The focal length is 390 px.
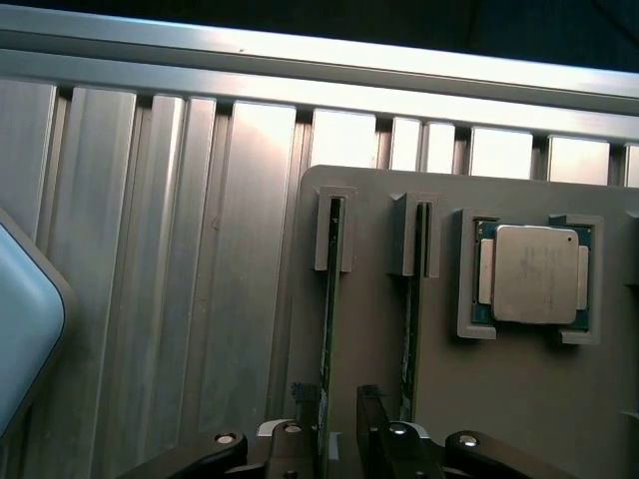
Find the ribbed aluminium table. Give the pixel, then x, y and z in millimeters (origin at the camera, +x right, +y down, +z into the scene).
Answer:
[150,259], at (-83, 8, 193)

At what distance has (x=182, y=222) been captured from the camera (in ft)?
0.639

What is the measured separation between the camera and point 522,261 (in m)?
0.172

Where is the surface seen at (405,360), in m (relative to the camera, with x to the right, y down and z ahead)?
(0.039, 0.053, 0.178)

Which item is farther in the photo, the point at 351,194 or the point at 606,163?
the point at 606,163

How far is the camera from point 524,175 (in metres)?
0.197

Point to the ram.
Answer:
(327,299)

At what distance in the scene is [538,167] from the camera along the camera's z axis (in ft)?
0.657

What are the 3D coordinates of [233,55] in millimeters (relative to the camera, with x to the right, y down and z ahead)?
(-43, -96, 198)

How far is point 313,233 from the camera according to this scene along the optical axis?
0.615ft

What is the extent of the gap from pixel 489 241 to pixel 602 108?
104mm

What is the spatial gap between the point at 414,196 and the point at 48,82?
0.620ft

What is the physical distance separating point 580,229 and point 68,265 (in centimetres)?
24.3

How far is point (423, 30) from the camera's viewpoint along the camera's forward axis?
3.694 feet

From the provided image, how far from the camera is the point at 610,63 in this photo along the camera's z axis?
1136 mm

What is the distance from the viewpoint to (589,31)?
3.752 feet

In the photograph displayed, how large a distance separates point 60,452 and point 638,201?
0.306m

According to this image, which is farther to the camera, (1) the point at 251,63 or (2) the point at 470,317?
(1) the point at 251,63
